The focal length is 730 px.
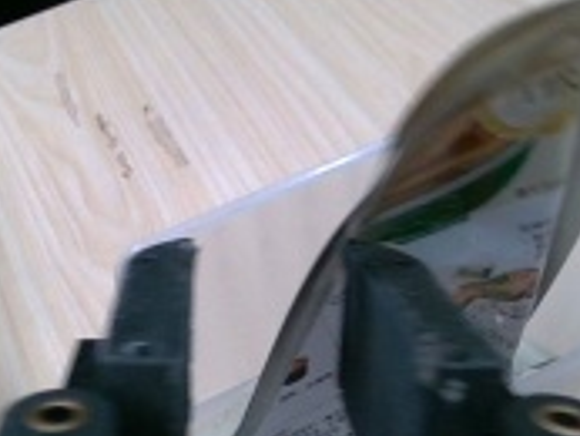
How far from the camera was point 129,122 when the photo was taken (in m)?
0.368

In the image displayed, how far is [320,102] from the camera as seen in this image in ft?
1.213

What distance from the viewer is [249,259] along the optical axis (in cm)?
22.2

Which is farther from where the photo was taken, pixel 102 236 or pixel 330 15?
pixel 330 15

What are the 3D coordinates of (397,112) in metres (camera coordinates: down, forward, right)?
(-0.050, 0.362, 0.050)

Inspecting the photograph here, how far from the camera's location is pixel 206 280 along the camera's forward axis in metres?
0.218

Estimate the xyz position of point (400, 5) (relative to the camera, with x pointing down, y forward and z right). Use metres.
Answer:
(-0.118, 0.420, 0.060)

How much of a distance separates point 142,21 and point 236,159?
5.20 inches

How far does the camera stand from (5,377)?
0.277 metres

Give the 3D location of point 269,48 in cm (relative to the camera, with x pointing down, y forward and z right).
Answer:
(-9.1, 40.0, -1.2)

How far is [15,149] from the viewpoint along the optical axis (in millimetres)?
361

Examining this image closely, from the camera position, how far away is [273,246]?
0.223 metres

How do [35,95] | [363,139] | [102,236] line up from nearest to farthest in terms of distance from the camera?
1. [102,236]
2. [363,139]
3. [35,95]

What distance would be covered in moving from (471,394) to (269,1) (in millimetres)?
387

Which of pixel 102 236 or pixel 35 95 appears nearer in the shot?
pixel 102 236

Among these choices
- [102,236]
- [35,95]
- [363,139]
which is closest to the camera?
[102,236]

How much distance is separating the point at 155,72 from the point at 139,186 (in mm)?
85

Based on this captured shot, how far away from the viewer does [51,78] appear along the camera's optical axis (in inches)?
15.59

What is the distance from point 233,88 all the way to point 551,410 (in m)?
0.326

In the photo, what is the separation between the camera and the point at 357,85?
377 millimetres

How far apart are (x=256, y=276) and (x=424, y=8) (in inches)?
9.61

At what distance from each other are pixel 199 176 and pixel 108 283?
6.9cm
